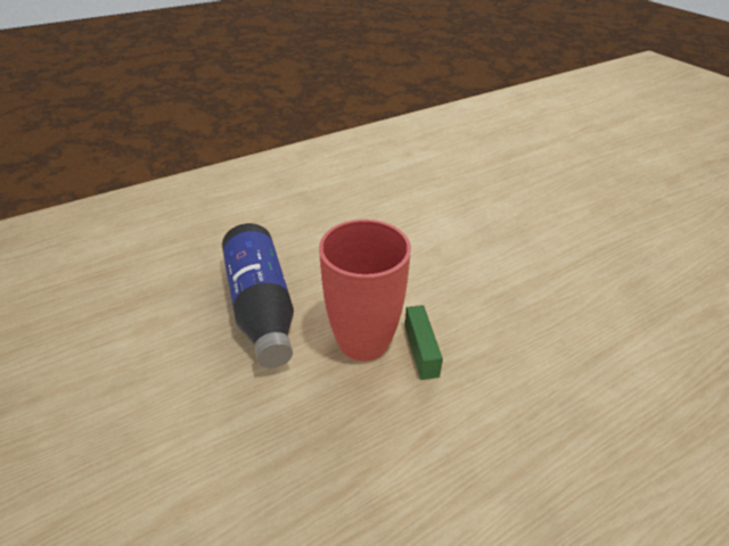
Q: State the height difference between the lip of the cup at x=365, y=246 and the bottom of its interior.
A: Approx. 4.3 inches.
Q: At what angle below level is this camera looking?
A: Approx. 42°.
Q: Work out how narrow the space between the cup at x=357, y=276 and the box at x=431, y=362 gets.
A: Approx. 0.4 inches.
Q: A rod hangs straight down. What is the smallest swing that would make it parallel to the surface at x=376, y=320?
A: Approx. 4°.
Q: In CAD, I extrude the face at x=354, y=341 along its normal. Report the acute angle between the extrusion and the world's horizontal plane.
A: Approx. 10°.
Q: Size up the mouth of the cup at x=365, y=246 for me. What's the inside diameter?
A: Approx. 2.6 inches.
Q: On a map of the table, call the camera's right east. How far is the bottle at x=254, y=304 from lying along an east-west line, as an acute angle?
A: Approx. 72°.
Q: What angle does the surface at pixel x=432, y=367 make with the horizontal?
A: Approx. 90°.
